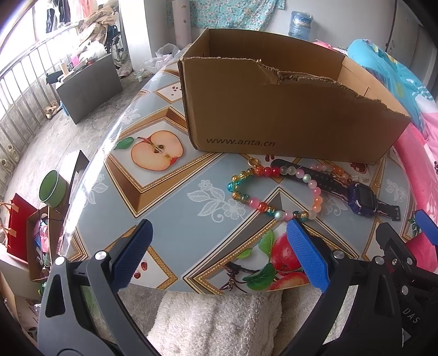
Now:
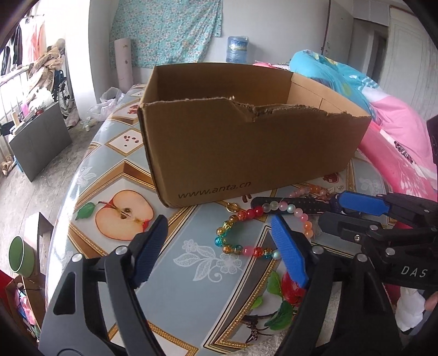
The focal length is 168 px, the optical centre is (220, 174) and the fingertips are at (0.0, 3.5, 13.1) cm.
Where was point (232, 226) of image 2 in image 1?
[247, 177]
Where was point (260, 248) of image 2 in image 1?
[265, 204]
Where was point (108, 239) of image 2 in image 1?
[138, 168]
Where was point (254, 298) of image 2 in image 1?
[244, 248]
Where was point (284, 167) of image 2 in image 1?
[311, 137]
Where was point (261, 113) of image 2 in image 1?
[286, 78]
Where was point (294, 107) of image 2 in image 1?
[321, 79]
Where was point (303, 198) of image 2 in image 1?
[322, 174]
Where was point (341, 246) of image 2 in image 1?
[345, 235]
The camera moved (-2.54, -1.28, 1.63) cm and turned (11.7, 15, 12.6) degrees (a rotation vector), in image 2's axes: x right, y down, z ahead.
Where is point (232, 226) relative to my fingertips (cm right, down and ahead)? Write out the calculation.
Match in image 1: (247, 177)
Lens distortion: small
With the camera's turn undone = (247, 177) rotated by (-11.7, -15, -12.6) degrees = (207, 210)
Shift in x = 207 - 232 = -25 px
Pixels from centre = 207 - 220 = -13 px
Depth = (focal length * move right - pixels from centre * move ahead) / shift = (168 * (-2.54) - (-13) * 1.63) / (-25) = (-426.72 - (-21.19)) / (-25) = -405.53 / (-25) = 16.2 cm
Right of the camera ~ 1.2 cm
Down from the camera ~ 5.2 cm
From the fingertips = (right, down, depth) - fingertips = (1.2, 5.2, 16.2) - (0.0, 3.5, 13.1) = (1.2, 1.7, 3.1) cm
Would closing now pinch that exact spot? no
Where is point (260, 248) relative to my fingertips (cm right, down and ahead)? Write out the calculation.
Match in image 1: (265, 204)
Lens distortion: too large to triangulate
Depth by eye ~ 14.1 cm
Right of the camera ~ 3.7 cm
Down from the camera ~ 6.8 cm
From the fingertips = (right, down, depth) - fingertips = (3.7, 6.8, 14.1) - (0.0, 3.5, 13.1) = (3.7, 3.3, 1.0) cm
Would closing now pinch that exact spot? no
